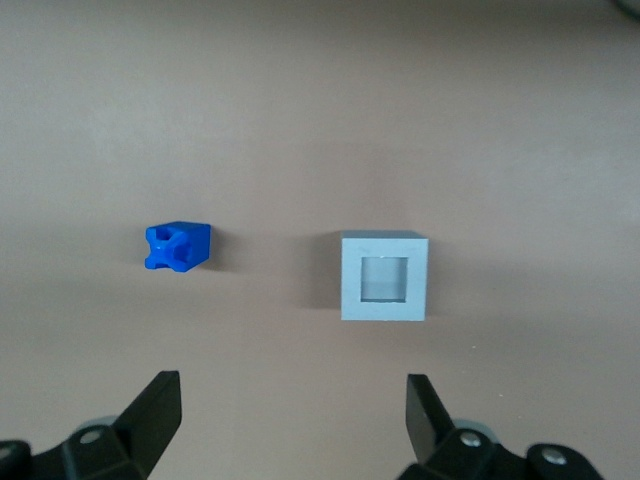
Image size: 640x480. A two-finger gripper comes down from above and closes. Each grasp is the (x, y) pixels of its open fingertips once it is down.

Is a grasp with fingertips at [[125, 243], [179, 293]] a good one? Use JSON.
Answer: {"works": false, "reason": "slips"}

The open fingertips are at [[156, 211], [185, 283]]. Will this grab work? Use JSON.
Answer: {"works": true}

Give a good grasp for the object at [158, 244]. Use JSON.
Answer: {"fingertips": [[169, 215], [173, 279]]}

